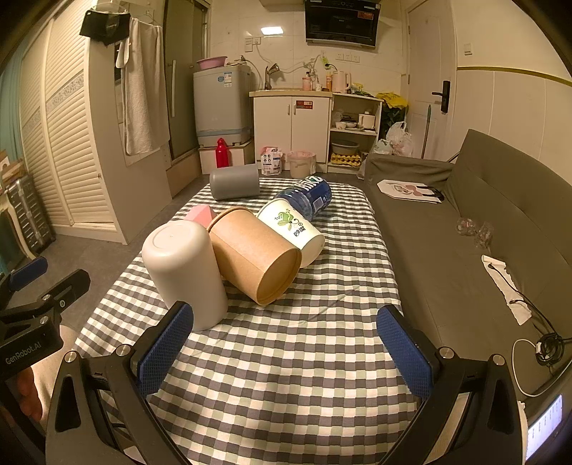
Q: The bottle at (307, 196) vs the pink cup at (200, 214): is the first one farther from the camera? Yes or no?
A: yes
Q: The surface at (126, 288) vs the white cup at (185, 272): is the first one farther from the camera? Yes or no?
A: yes
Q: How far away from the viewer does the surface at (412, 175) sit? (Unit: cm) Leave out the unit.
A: 106.0
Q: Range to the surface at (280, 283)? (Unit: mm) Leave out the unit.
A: 243
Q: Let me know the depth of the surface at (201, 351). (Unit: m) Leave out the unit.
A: 0.188
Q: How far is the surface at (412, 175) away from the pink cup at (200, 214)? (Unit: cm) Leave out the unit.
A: 118.4
